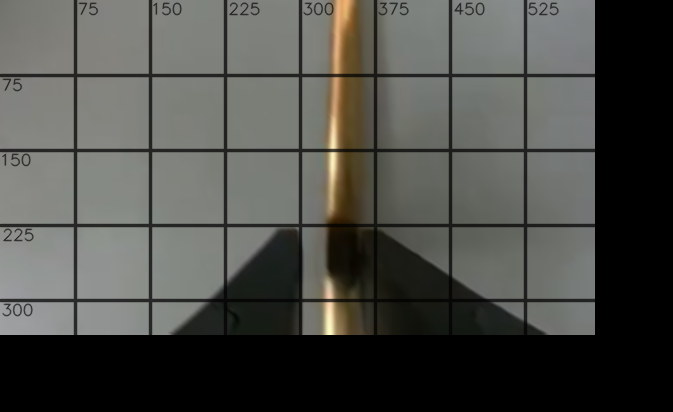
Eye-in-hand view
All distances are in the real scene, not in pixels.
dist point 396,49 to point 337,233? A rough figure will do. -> Approximately 4 cm.
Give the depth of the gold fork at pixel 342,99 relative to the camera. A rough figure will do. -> Approximately 11 cm.
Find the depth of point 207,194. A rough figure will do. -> Approximately 12 cm.
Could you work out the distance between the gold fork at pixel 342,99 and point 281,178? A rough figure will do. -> Approximately 2 cm.
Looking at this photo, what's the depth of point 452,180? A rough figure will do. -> Approximately 11 cm.
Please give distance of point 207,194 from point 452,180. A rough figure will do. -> Approximately 5 cm.
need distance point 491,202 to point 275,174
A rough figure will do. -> Approximately 4 cm.
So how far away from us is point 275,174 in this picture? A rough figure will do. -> Approximately 11 cm.
